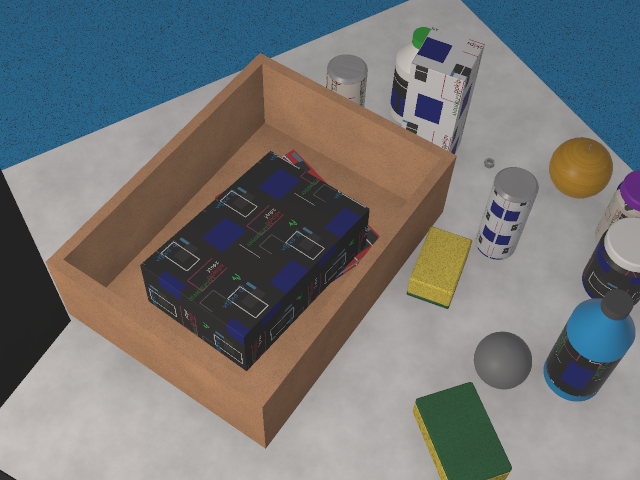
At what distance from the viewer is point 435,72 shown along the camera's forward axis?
103.7 centimetres

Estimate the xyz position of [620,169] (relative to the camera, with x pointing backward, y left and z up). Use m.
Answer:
(-1.206, -0.420, 0.098)

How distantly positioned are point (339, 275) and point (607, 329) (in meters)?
0.342

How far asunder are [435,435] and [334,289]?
0.759ft

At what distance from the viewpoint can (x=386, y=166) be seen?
3.729 ft

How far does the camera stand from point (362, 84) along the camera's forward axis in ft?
3.674

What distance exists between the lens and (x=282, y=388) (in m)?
0.904

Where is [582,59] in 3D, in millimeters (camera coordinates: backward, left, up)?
(-2590, -787, 541)

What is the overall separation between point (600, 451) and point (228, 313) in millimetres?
450

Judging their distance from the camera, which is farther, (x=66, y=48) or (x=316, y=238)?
(x=66, y=48)

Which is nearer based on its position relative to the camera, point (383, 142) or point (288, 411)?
point (288, 411)

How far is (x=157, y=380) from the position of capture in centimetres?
101.6

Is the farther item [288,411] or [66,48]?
[66,48]

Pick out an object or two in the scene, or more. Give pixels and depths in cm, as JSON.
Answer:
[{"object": "sponge", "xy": [461, 435], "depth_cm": 95.2}]

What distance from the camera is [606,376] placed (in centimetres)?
96.5

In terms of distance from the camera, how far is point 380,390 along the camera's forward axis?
1.016 metres

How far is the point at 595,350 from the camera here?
0.911 metres

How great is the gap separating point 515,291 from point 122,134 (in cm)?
58.2
